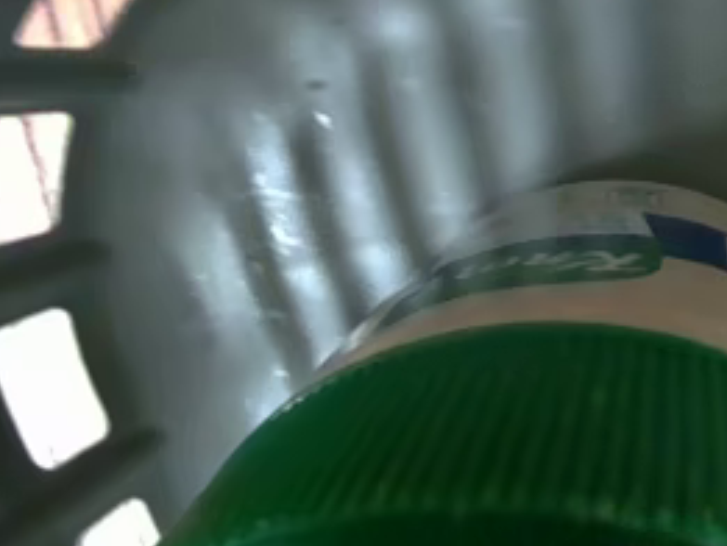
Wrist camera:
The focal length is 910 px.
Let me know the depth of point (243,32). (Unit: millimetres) 123 millimetres.
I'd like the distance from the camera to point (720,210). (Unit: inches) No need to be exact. 4 inches.
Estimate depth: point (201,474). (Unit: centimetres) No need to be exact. 15 centimetres.
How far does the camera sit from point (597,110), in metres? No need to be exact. 0.11 metres.
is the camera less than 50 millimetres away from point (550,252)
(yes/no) No.
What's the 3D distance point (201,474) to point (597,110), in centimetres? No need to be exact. 8 centimetres.
